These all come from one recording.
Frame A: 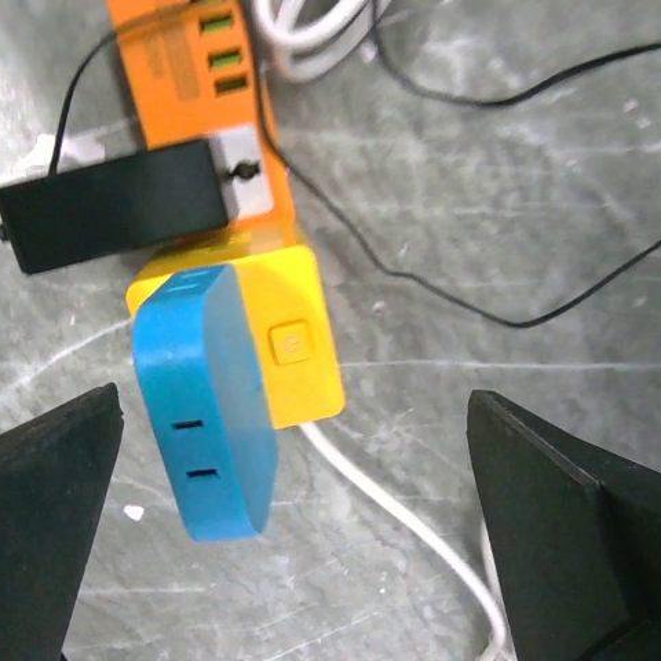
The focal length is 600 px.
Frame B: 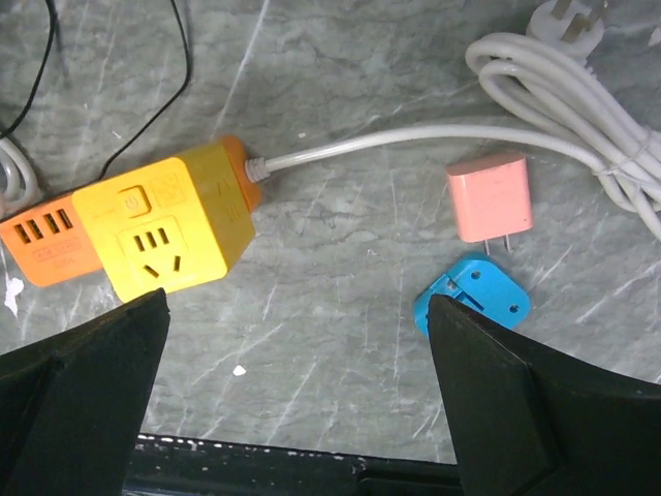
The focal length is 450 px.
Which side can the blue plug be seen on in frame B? Right.
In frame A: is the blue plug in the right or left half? Left.
